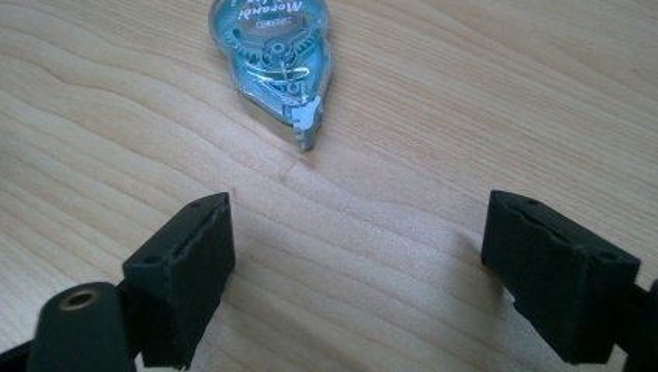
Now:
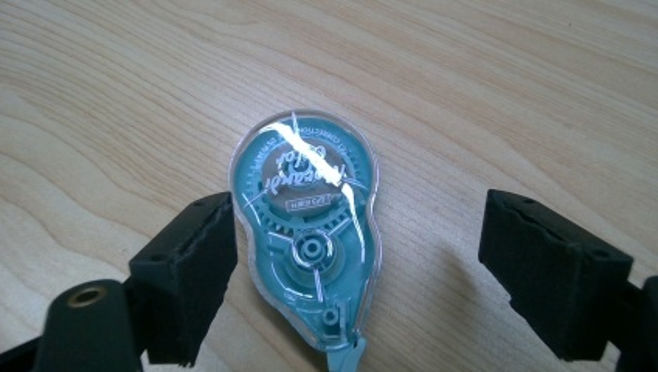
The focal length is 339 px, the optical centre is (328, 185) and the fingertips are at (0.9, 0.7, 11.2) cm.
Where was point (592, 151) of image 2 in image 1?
[497, 9]
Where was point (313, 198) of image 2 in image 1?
[277, 20]
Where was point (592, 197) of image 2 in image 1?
[496, 34]
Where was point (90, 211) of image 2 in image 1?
[90, 60]
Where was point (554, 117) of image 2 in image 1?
out of view
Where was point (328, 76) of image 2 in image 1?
out of view
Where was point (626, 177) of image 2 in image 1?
[521, 22]
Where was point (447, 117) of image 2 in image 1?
out of view
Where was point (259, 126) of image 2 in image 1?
out of view
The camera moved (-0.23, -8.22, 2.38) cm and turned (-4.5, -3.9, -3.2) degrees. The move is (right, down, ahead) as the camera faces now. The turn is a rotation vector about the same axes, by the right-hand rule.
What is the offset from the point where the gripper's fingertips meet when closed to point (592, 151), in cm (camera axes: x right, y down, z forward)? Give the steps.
Match in image 1: (497, 9)
Lens distortion: small
Without the rotation = (497, 9) rotated by (4.5, 3.9, 3.2) degrees = (547, -23)
Disparity in y = -23 − 151 = -174 px
Pixels from centre = -23 − 185 = -208 px
Depth = (focal length × move down − pixels from centre × move ahead) ÷ disparity = (339 × (-8.22) − (-208) × 2.38) ÷ (-174) = (-2786.58 − (-495.04)) ÷ (-174) = -2291.54 ÷ (-174) = 13.2 cm
Right of the camera = (x − centre x) × depth ÷ focal length = (592 − 328) × 13.2 ÷ 339 = 10.3 cm
Down from the camera = (y − centre y) × depth ÷ focal length = (151 − 185) × 13.2 ÷ 339 = -1.3 cm
Offset = (right, down, depth) − fingertips = (10.3, -1.3, 13.2) − (0.9, 0.7, 11.2) = (9.4, -2.0, 2.0) cm
Between the fingers? no
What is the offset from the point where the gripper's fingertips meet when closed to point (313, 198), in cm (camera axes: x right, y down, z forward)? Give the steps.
Match in image 1: (277, 20)
Lens distortion: small
Without the rotation = (277, 20) rotated by (4.5, 3.9, 3.2) degrees = (309, -15)
Disparity in y = -15 − 198 = -213 px
Pixels from centre = -15 − 185 = -200 px
Depth = (focal length × move down − pixels from centre × move ahead) ÷ disparity = (339 × (-8.22) − (-200) × 2.38) ÷ (-213) = (-2786.58 − (-476)) ÷ (-213) = -2310.58 ÷ (-213) = 10.8 cm
Right of the camera = (x − centre x) × depth ÷ focal length = (313 − 328) × 10.8 ÷ 339 = -0.5 cm
Down from the camera = (y − centre y) × depth ÷ focal length = (198 − 185) × 10.8 ÷ 339 = 0.4 cm
Offset = (right, down, depth) − fingertips = (-0.5, 0.4, 10.8) − (0.9, 0.7, 11.2) = (-1.4, -0.3, -0.4) cm
Between the fingers? yes
